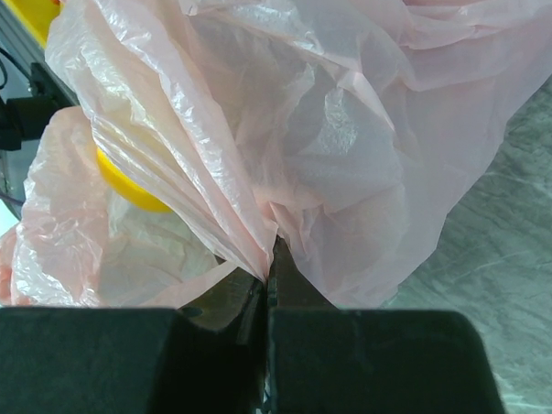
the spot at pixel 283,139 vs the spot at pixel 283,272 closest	The spot at pixel 283,272
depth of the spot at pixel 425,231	0.179m
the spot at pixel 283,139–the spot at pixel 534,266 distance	0.154m
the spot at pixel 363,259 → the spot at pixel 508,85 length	0.112m
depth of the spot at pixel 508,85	0.171m
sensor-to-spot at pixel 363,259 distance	0.169m
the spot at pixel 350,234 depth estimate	0.168m
